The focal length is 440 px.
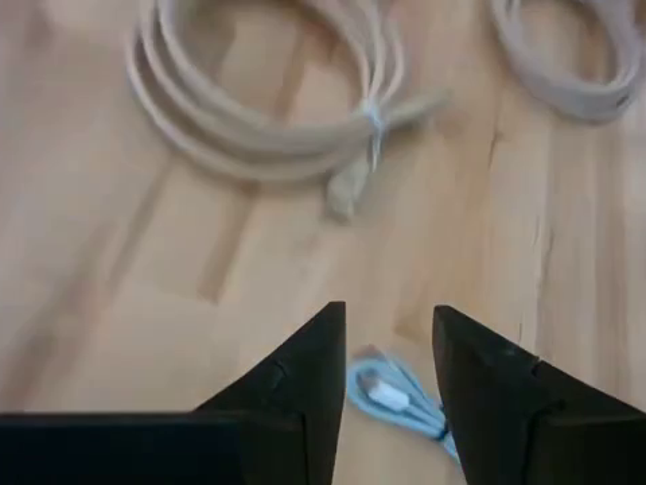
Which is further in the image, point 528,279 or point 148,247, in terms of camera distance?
point 528,279

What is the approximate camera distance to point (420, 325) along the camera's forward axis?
22.9 cm

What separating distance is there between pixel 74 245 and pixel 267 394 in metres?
0.17

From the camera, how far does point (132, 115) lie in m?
0.22

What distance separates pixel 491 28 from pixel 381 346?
258 millimetres

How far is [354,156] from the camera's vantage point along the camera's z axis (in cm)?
23.5

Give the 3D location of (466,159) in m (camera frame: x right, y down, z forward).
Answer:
(0.092, -0.053, 0.274)

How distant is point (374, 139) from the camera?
0.24 m

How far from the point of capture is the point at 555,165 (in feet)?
0.97

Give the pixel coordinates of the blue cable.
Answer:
[390,399]

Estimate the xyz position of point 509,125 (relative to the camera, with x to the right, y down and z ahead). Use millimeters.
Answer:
(130, -81, 295)

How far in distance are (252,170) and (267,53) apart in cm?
8.1

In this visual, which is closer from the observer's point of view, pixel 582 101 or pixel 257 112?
pixel 257 112

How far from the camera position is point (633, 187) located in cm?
31.3

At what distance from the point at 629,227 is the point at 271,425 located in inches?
13.42

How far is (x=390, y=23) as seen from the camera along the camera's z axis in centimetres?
28.4

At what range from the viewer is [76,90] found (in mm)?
216

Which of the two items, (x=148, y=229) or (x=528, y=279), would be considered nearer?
(x=148, y=229)
